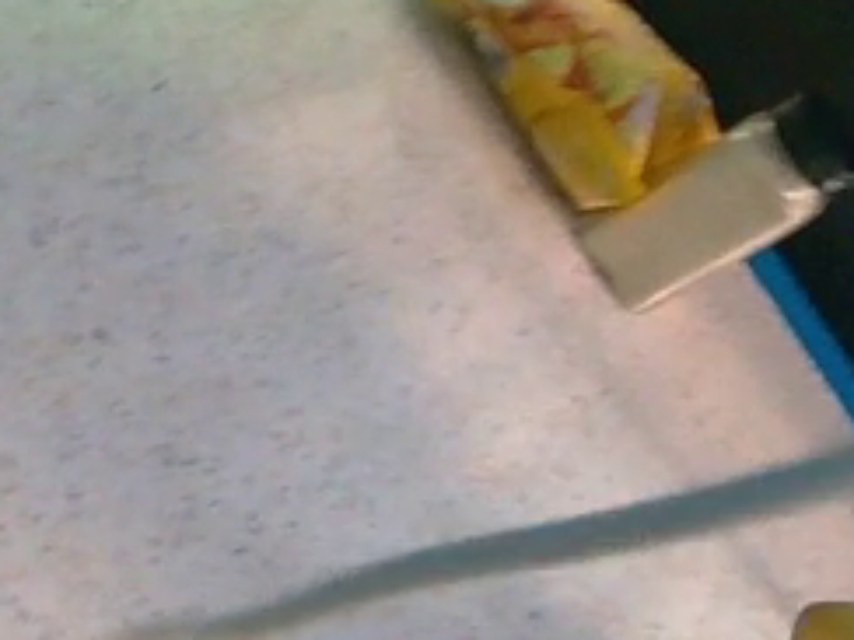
Query: Does a tool sliding straight from the small bottle at (782, 162) to the small yellow packet at (610, 110) move toward the image's right edge?
Result: No
Query: To push the small yellow packet at (610, 110) off the farther of the photo's left and right edges, which side of it do I poke, right or left?
Result: Right
